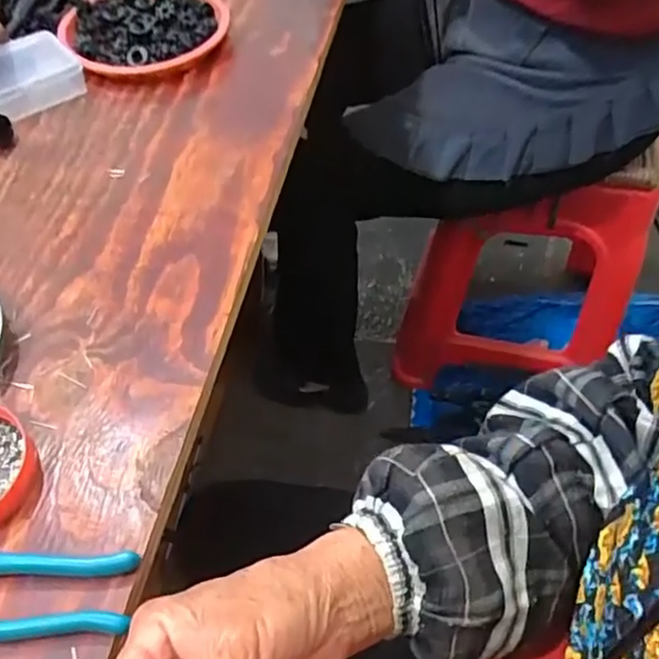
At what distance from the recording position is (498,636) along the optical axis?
289 millimetres

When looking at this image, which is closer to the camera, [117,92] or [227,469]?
[117,92]

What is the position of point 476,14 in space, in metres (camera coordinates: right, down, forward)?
(0.184, -0.385, 0.868)

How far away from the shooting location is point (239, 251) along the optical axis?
0.46 meters

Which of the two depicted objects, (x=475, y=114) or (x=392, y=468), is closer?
(x=392, y=468)

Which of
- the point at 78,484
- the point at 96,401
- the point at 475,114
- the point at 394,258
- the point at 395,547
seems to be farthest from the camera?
the point at 394,258

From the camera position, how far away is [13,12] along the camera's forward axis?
67.1 cm

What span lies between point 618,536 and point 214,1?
62.5 centimetres

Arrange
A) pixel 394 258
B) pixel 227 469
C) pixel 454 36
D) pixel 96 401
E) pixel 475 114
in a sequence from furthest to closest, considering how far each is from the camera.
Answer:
pixel 394 258 > pixel 227 469 > pixel 454 36 > pixel 475 114 > pixel 96 401

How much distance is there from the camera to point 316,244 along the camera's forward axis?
0.99 metres

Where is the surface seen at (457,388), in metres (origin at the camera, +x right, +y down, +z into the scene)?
(0.262, 0.129, 1.298)

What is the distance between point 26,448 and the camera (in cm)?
34.7

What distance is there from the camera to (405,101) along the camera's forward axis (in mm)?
907

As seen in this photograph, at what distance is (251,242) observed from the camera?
46.7cm

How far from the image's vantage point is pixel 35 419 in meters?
0.36

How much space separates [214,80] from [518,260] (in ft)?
3.68

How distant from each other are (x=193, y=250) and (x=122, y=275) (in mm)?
53

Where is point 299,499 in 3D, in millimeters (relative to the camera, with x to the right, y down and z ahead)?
(-29, 165, 583)

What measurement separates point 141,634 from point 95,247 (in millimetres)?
299

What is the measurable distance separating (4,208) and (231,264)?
0.19 m

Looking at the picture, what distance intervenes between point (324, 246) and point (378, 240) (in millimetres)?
597

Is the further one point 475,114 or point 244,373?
point 244,373

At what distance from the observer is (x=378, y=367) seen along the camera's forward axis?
4.573 ft
